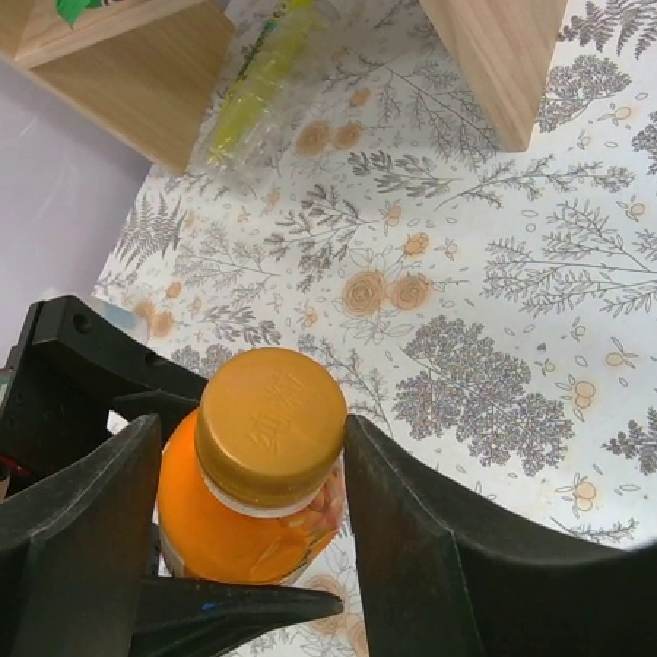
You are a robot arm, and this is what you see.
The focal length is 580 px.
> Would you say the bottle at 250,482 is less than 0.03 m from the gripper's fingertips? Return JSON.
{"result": true}
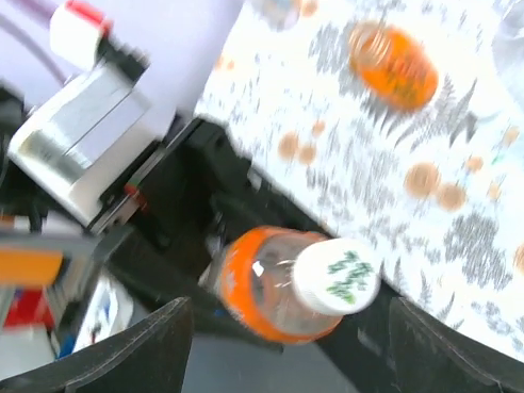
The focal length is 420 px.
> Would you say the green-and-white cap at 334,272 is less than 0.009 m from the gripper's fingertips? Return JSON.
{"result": false}
